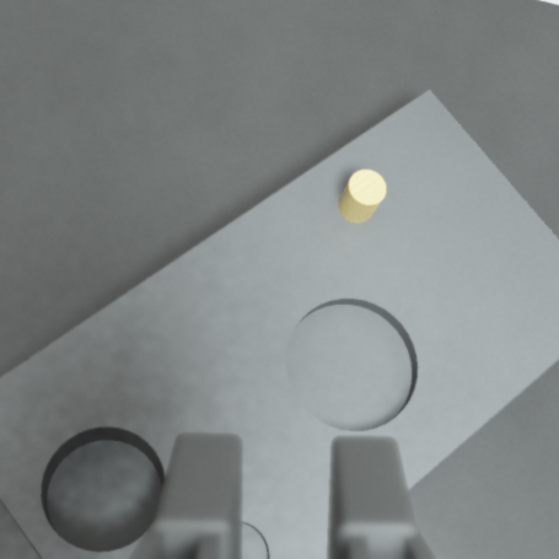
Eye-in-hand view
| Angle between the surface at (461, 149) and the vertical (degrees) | 90 |
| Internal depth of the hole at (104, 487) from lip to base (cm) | 2.2 |
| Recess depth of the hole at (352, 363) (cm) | 0.6 |
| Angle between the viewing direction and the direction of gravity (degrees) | 21 |
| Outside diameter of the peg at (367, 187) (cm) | 1.0 |
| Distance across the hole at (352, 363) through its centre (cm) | 3.6 |
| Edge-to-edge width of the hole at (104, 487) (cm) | 3.0 |
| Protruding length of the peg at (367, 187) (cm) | 1.3 |
